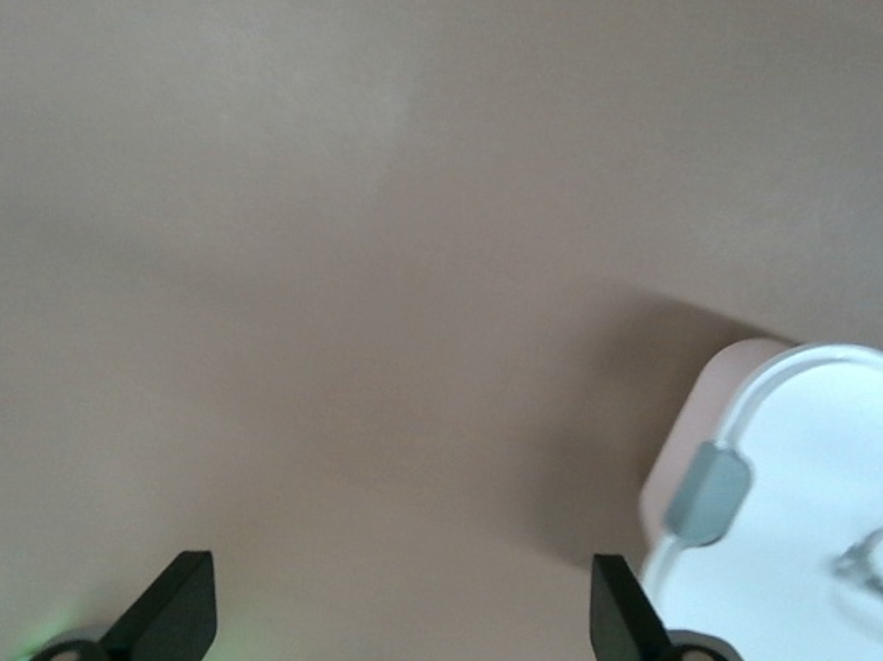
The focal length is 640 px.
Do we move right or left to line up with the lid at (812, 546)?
right
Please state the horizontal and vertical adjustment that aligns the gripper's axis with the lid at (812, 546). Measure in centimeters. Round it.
25 centimeters right / 9 centimeters down
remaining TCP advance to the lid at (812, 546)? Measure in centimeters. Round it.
23 centimeters
